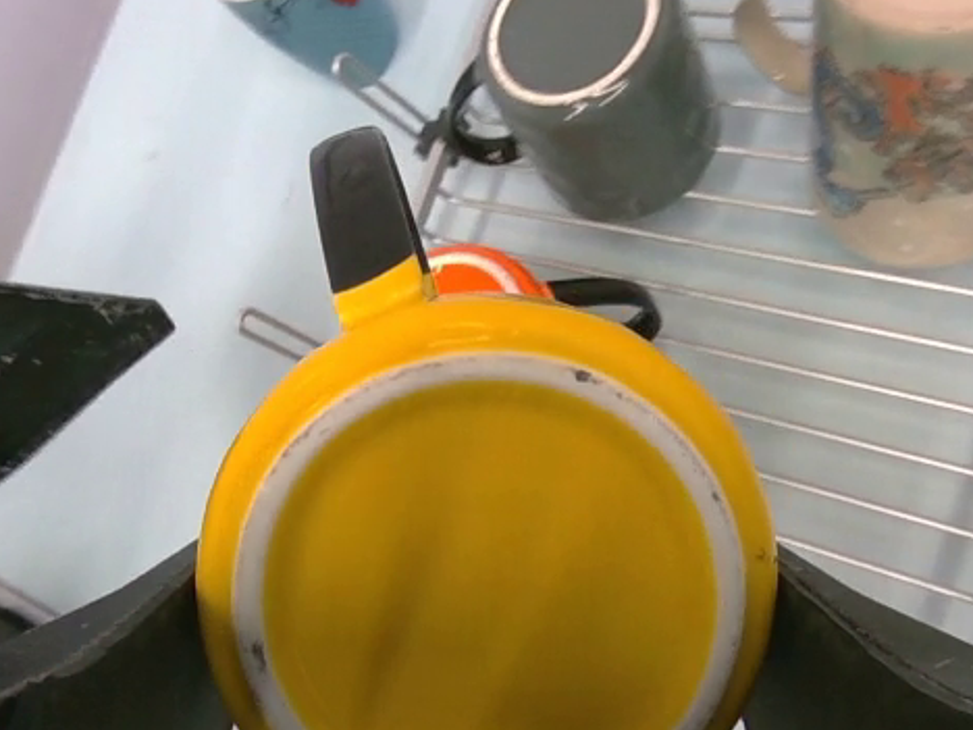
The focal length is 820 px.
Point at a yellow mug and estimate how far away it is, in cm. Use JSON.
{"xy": [485, 572], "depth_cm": 11.2}
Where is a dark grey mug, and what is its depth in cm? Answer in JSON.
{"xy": [593, 73], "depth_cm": 30.8}
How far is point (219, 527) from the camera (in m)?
0.108
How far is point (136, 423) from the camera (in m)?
0.547
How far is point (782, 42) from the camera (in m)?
0.336
